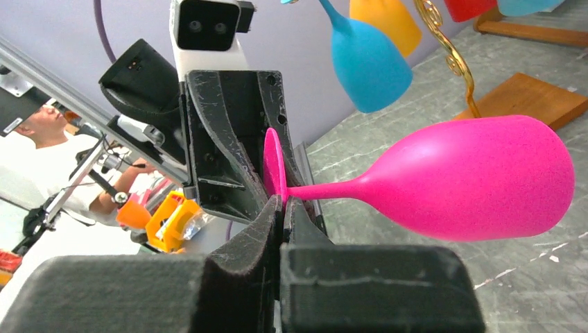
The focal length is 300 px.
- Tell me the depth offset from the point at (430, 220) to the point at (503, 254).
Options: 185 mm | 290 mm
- 185 mm
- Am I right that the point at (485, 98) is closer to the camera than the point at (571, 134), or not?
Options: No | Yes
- No
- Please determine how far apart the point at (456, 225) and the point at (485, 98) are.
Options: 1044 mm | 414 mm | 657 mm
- 414 mm
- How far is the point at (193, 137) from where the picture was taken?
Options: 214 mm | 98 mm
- 214 mm
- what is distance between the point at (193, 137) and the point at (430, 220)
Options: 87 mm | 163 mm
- 163 mm
